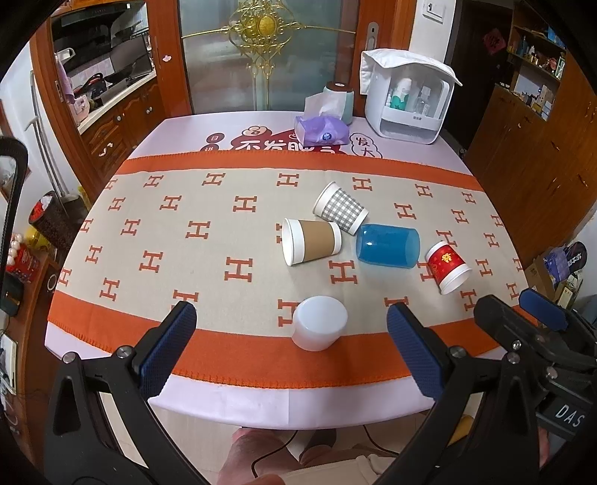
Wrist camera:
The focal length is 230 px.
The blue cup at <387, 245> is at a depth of 35cm.
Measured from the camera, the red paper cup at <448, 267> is 32cm away.
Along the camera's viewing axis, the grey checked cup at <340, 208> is 39cm out.
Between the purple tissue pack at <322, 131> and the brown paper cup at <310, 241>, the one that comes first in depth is the brown paper cup.
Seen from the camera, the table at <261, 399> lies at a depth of 25cm.
